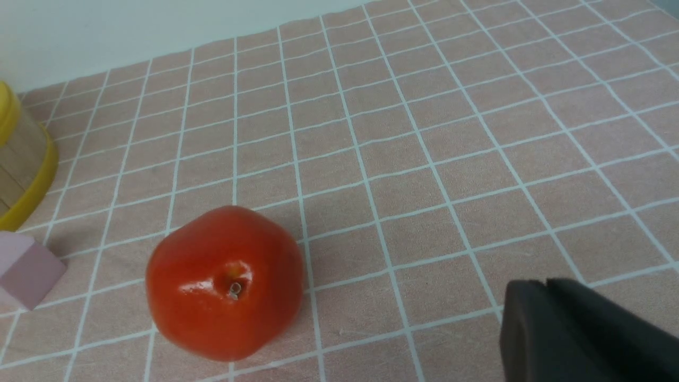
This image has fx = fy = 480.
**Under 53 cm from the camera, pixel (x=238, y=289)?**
yes

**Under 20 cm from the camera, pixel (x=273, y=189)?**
no

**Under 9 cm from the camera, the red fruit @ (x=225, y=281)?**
no

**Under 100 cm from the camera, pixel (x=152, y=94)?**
yes

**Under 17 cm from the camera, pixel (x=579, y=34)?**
no

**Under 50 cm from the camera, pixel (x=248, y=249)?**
yes

